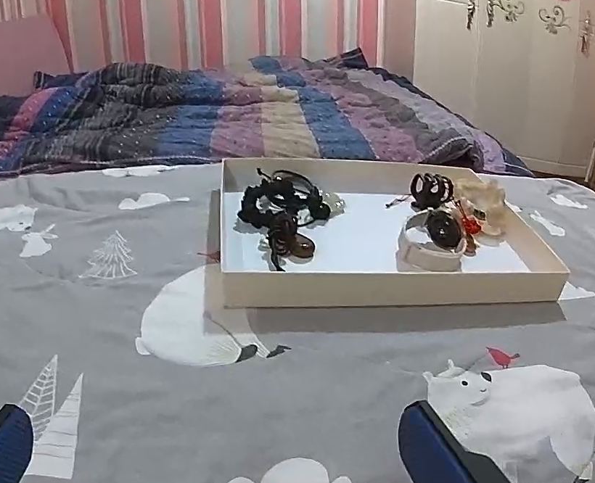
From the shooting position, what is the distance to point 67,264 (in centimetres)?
37.5

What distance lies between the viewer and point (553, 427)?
10.24 inches

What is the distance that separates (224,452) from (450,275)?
223 millimetres

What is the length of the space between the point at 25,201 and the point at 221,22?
263.7 cm

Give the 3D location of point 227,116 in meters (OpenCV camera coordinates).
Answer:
(-0.239, -0.453, 1.563)

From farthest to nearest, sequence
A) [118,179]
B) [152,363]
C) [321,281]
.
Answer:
[118,179]
[321,281]
[152,363]

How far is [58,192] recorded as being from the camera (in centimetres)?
49.9

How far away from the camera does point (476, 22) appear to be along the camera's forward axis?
2285 millimetres

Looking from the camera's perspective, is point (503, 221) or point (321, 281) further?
point (503, 221)

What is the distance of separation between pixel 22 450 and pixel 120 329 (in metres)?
0.235

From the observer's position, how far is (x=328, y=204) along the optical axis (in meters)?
0.483

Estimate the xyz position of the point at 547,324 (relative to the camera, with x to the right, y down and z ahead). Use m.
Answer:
(0.230, 0.067, 0.356)

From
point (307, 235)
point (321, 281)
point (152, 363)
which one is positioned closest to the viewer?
point (152, 363)

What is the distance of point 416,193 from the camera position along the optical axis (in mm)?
501

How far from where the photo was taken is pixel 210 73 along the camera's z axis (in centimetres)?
240.4

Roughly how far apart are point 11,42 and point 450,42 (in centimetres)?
246.1

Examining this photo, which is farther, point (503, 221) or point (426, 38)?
point (426, 38)

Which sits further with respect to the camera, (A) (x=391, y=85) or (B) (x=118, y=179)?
(A) (x=391, y=85)

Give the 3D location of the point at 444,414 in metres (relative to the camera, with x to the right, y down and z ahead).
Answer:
(0.100, 0.109, 0.268)

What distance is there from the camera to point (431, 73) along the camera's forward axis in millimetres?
2429

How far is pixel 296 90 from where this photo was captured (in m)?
1.974

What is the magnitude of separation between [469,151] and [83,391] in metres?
1.336

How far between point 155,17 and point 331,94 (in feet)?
4.991
